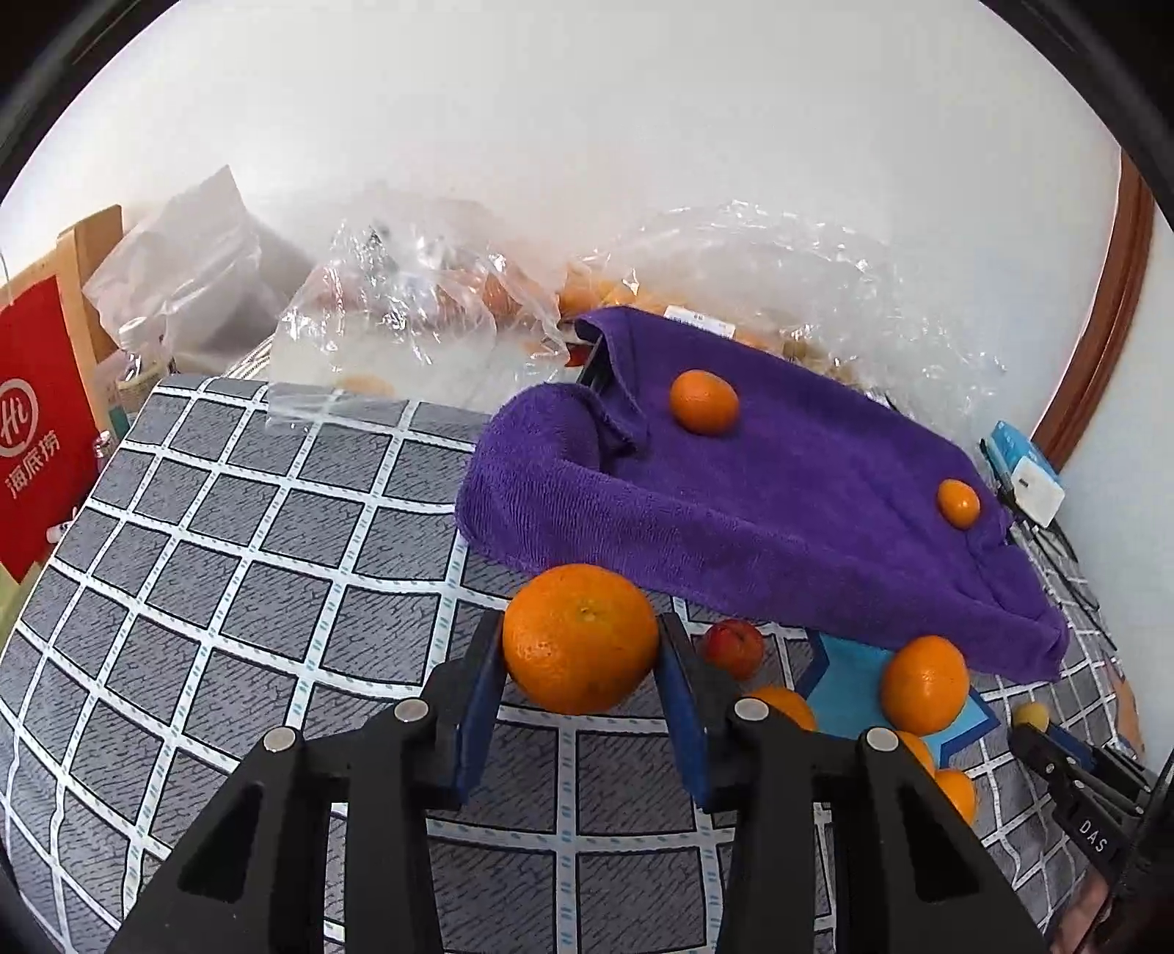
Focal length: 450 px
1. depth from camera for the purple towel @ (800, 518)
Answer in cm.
21.5 cm or so.
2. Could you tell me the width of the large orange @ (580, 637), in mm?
Looks like 37 mm.
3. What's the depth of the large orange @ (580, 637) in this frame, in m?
Close to 0.098 m.
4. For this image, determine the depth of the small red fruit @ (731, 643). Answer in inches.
That's 5.5 in.
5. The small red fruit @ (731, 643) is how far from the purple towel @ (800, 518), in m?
That's roughly 0.107 m.
